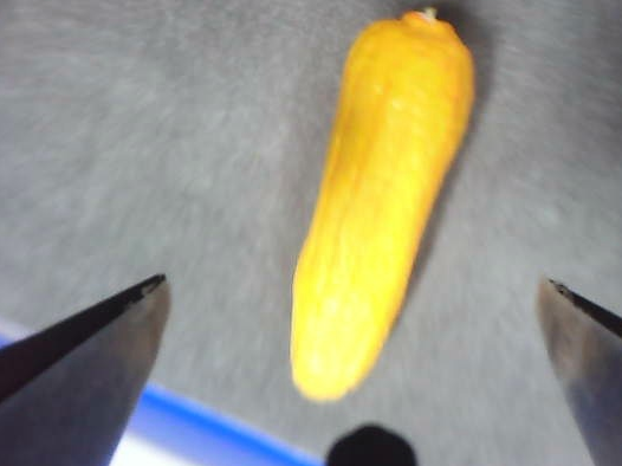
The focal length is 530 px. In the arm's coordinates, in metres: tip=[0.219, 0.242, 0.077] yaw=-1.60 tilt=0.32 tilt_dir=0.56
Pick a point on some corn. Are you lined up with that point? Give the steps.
Corn: at (378, 202)
Going straight down, the gripper lands at: (383, 256)
Offset right in the picture ~ -0.001 m
Offset up in the picture ~ 0.017 m
Picture right, in the arm's axes = (cos(yaw), sin(yaw)) = (cos(-1.60), sin(-1.60)) = (-0.029, -1.000)
Picture up, in the arm's axes = (-sin(yaw), cos(yaw)) = (1.000, -0.029)
Move = offset right * picture right + offset up * picture up = -0.001 * (-0.029, -1.000) + 0.017 * (1.000, -0.029) = (0.017, 0.001) m
Target = tip + move = (0.219, 0.242) + (0.017, 0.001) = (0.236, 0.243) m
Distance to move = sqrt(0.017**2 + 0.001**2) = 0.017 m
Lined up (within 0.02 m)? 0.017 < 0.02, so yes
